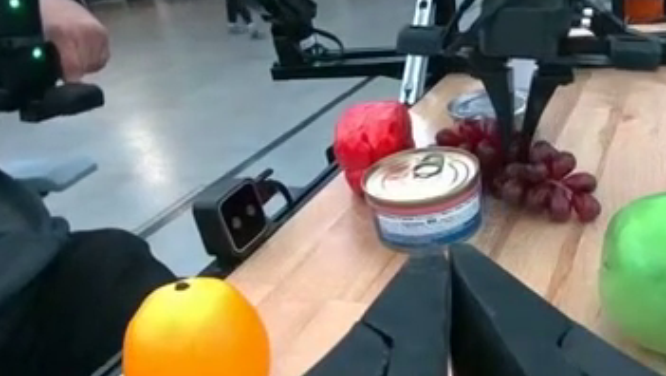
am i right that the surface at (295, 145) is further from camera than the can at (420, 196)
=> yep
dist the can at (420, 196) to the grapes at (534, 175)? [centimetres]
=> approx. 9.0 cm
Please report the distance between the lens and the grapes at (534, 175). [centimetres]
=> approx. 43.0 cm
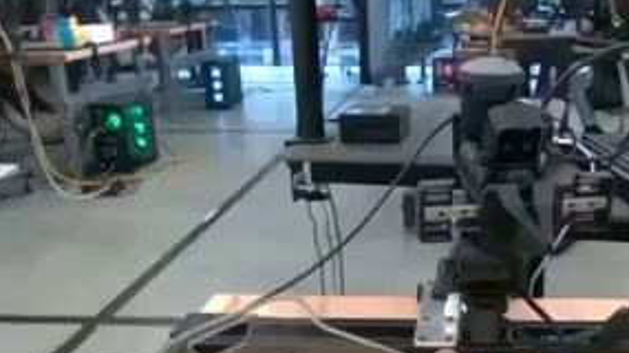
am i right that the surface at (517, 137) is further from camera than the surface at (3, 332)
=> nope
dist the surface at (517, 137) to the surface at (396, 47)? [centimetres]
=> approx. 67.3 cm
Please report the distance between the lens and the surface at (228, 129). [centimetres]
=> approx. 550.5 cm
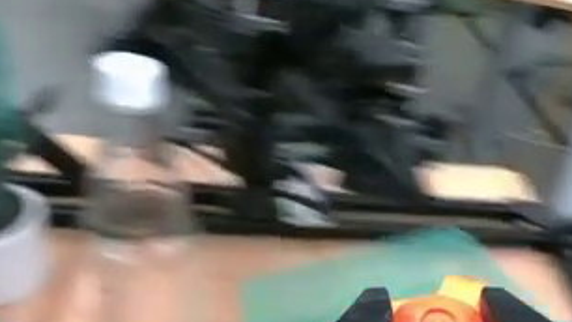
am i right that the surface at (277, 274) is further from camera than the surface at (471, 302)
=> yep
dist the surface at (38, 146) to the surface at (58, 32)? [centimetres]
=> approx. 249.5 cm
Please report the distance between the lens and the surface at (167, 298). [centimetres]
=> approx. 60.1 cm
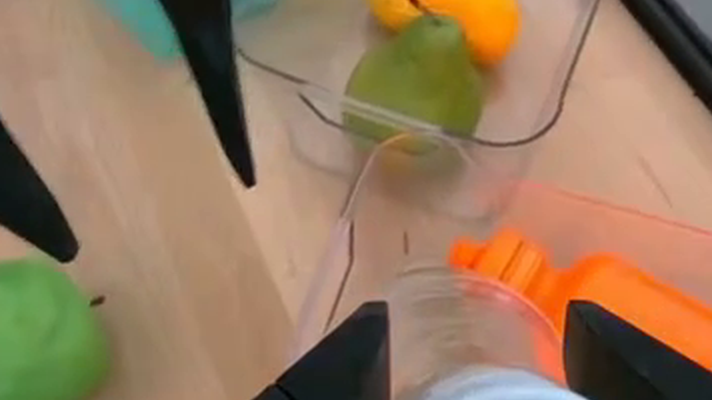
am i right that the surface at (473, 257) is further from camera than the surface at (81, 257)
=> nope
dist the surface at (473, 257) to the surface at (273, 367)? [centimetres]
=> approx. 11.9 cm
Please report the distance between the lens and the surface at (29, 301). [centimetres]
=> approx. 30.2 cm
